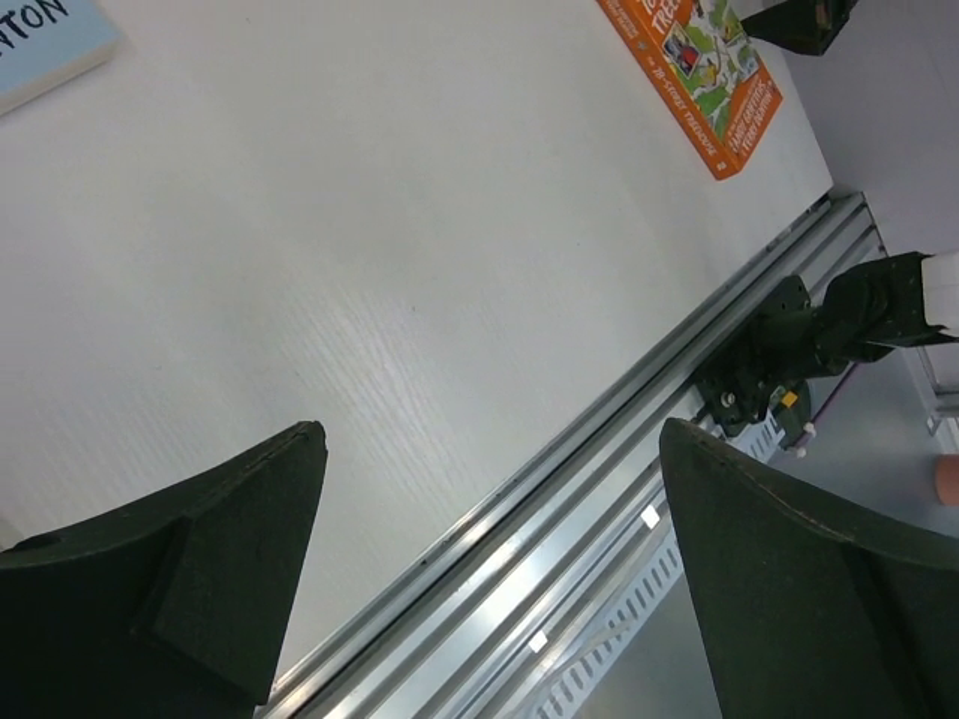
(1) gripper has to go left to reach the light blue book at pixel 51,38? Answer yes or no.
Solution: Yes.
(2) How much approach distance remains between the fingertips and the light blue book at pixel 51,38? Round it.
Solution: To be level with the light blue book at pixel 51,38, the gripper must still advance 18cm.
